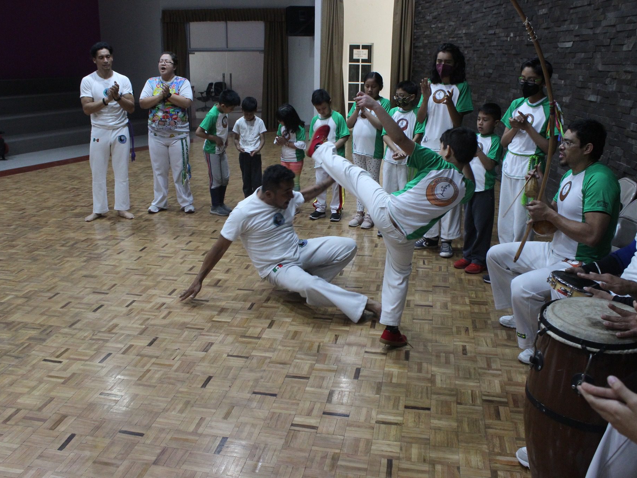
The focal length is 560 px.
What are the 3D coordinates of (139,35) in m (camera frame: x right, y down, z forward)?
(-4.12, -4.70, 12.82)

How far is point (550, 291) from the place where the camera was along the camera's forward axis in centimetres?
280

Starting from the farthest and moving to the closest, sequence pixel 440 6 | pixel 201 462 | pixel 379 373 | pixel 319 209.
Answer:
pixel 440 6 > pixel 319 209 > pixel 379 373 > pixel 201 462

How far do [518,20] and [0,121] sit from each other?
809 centimetres

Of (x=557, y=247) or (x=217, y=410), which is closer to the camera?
(x=217, y=410)

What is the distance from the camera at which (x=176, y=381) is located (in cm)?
278

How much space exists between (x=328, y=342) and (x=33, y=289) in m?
2.15

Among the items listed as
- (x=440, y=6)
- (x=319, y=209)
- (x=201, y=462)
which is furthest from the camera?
(x=440, y=6)

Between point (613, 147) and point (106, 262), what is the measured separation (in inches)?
161

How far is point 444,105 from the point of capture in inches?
184

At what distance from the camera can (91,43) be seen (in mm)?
12880

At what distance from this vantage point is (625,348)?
1831 millimetres

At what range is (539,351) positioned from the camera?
6.65 feet

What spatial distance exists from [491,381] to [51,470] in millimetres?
2037

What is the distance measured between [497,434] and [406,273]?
0.98m

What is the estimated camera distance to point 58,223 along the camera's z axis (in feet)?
17.5

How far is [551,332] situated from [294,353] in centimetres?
150

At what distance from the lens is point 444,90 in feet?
15.2

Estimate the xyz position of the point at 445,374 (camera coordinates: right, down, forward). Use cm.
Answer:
(66, 70, 291)

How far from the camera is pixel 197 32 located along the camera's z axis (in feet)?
42.0

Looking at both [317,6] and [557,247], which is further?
[317,6]

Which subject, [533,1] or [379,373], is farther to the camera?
[533,1]

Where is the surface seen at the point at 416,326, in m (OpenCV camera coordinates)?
(0.60, 0.54, 3.43)
